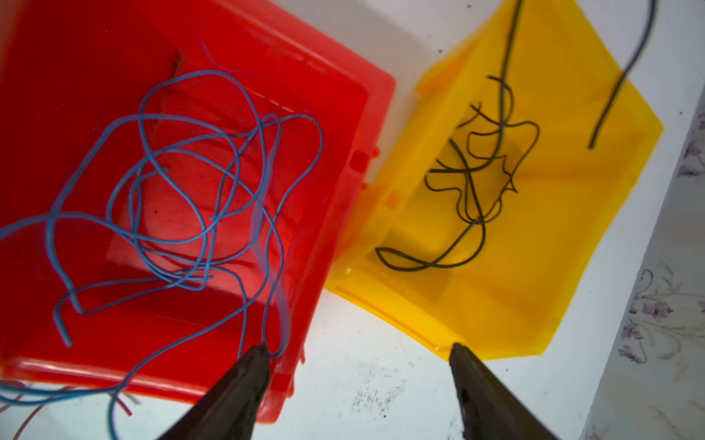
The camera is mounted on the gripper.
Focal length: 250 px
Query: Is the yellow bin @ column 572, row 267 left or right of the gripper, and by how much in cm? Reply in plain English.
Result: 11.9 centimetres to the right, more or less.
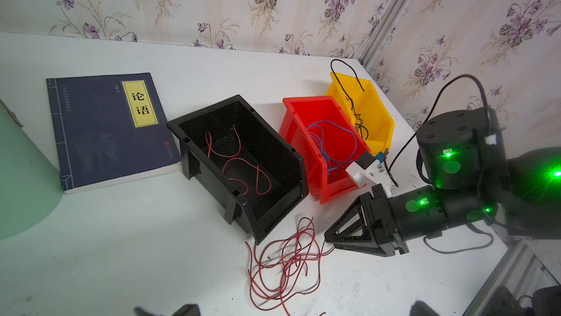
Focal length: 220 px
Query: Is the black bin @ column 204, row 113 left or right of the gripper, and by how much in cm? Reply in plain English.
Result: 14.0 centimetres to the left, more or less.
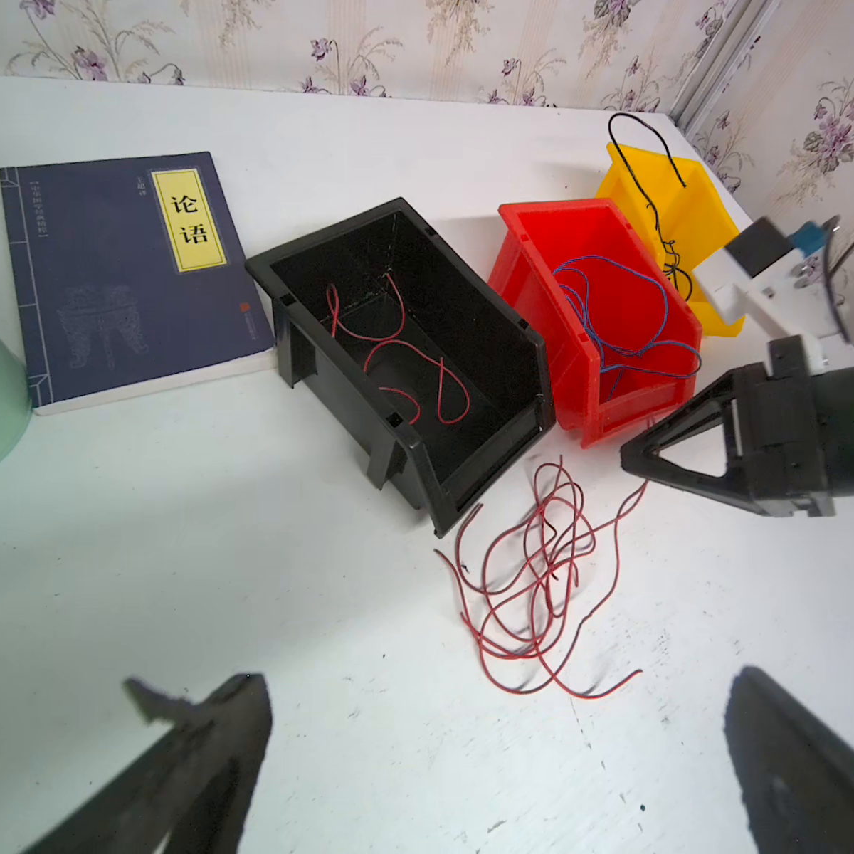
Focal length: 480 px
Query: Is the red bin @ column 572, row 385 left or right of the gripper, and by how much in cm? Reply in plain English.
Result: 5.4 centimetres to the right, more or less.
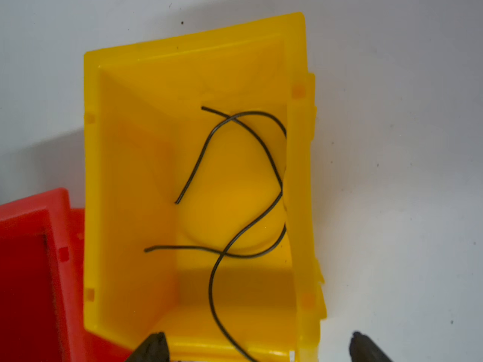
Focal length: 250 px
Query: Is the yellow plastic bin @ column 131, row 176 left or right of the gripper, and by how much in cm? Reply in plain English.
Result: 7.7 centimetres to the left, more or less.
